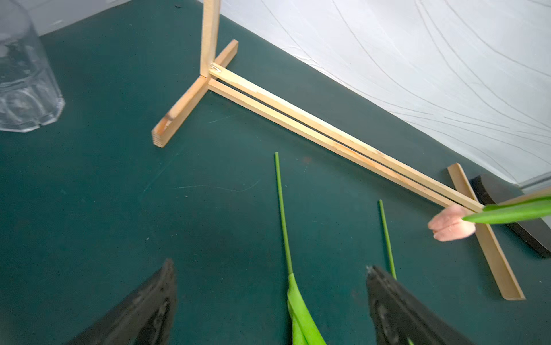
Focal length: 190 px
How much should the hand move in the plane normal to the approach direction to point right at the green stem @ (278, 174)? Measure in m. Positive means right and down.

(0.009, 0.047)

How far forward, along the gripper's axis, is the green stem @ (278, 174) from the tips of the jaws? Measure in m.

0.184

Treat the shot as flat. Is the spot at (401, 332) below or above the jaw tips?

below

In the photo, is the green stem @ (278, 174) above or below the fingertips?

above

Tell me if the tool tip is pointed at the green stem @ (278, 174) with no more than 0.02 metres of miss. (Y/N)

N

